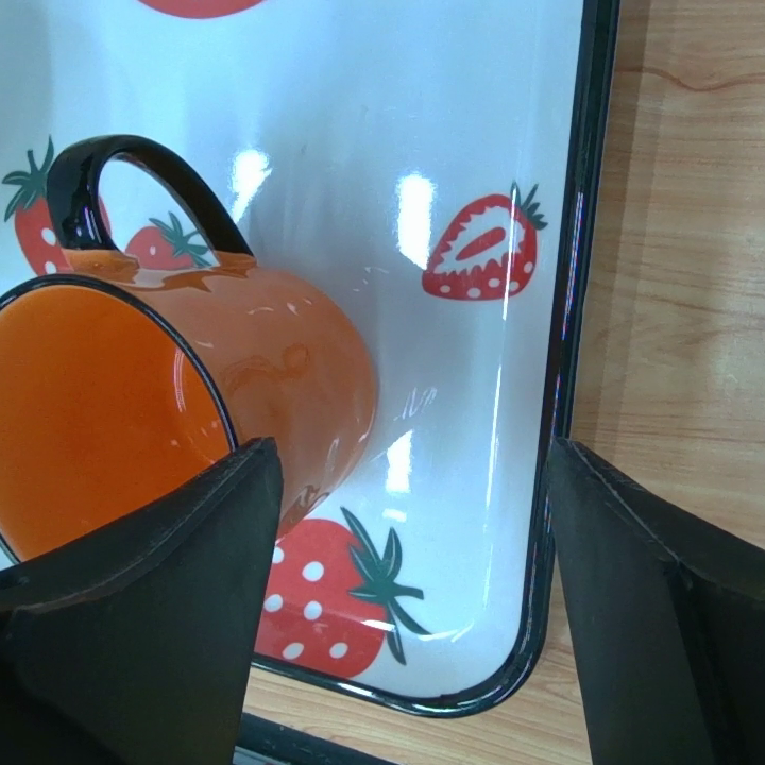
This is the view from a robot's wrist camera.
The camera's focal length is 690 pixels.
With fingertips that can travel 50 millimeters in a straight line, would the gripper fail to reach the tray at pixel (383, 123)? Yes
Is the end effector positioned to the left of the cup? No
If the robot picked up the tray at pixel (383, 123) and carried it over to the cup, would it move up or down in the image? Down
